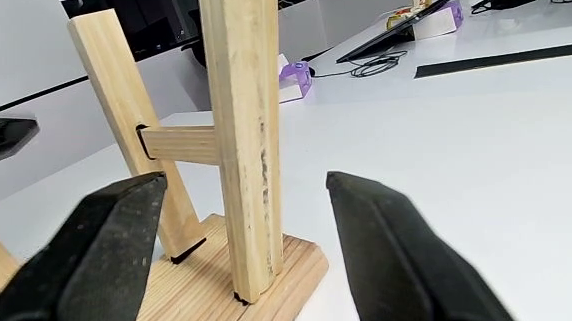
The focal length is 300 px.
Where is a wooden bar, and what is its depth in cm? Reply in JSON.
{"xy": [97, 34], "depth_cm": 23.7}
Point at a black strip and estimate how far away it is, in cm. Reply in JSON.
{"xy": [437, 69], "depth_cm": 56.2}
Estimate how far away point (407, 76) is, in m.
0.59
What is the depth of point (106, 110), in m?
0.25
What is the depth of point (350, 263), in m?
0.09
